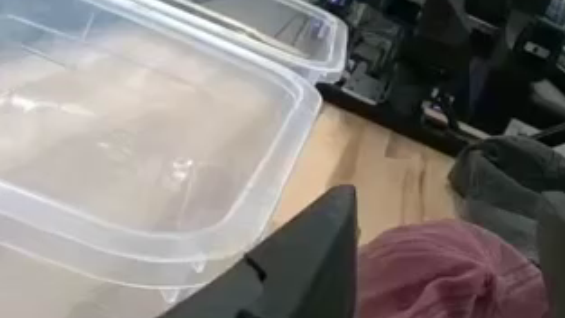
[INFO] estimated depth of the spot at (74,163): 43.0 centimeters
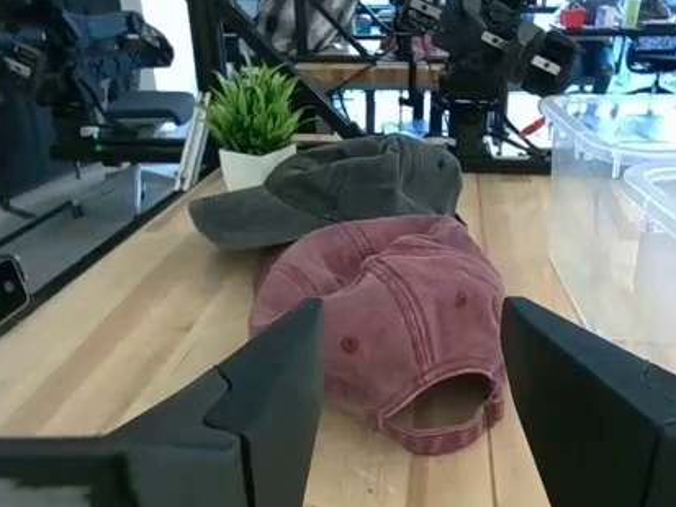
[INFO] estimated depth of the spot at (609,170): 31.8 centimeters
